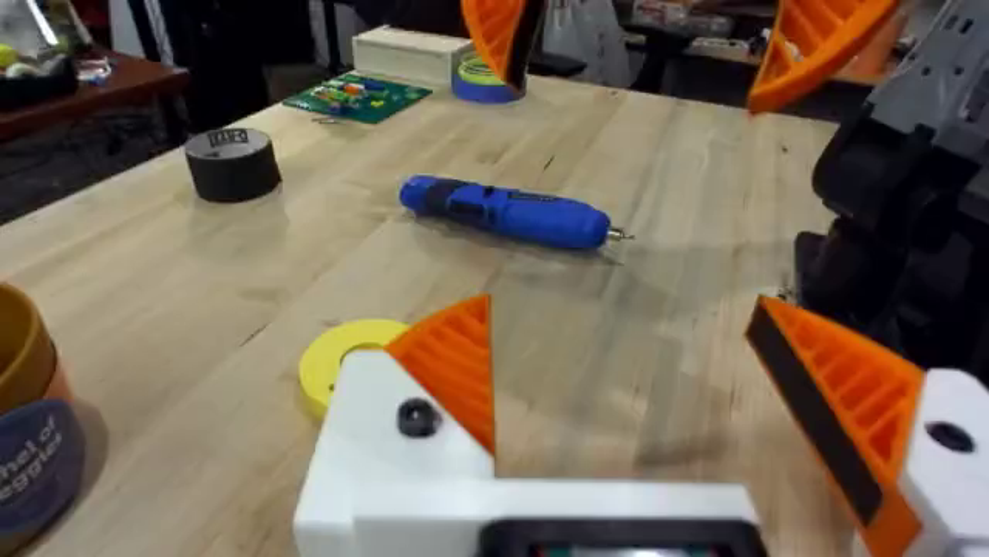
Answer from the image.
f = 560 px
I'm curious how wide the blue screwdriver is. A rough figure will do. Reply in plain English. Measured across, the blue screwdriver comes to 2 inches.
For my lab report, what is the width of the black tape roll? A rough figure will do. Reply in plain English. To fit around the black tape roll, the fingers should spread 3 inches.
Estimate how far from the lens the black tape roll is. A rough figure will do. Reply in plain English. The camera is separated from the black tape roll by 22 inches.
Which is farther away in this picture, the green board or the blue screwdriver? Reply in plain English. Of the green board and the blue screwdriver, the one sitting further away is the green board.
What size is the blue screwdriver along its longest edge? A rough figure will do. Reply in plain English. Along its longest axis, the blue screwdriver measures 9 inches.
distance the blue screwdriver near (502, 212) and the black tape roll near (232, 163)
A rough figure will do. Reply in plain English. The black tape roll lies at a distance from the blue screwdriver of about 11 inches.
